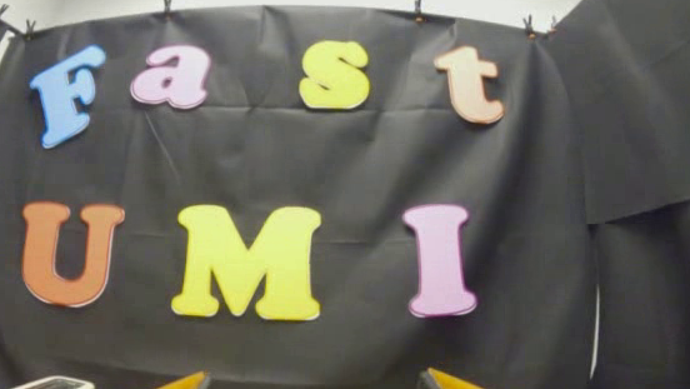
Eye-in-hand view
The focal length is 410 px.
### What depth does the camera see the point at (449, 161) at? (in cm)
Somewhere near 102.9 cm.

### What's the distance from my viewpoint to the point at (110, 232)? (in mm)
Approximately 877 mm.

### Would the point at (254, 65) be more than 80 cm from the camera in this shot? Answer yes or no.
Yes.

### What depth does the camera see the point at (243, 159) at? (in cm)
101.0 cm.

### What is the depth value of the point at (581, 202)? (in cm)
Roughly 98.0 cm from the viewpoint.

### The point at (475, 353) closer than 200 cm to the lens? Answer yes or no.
Yes.

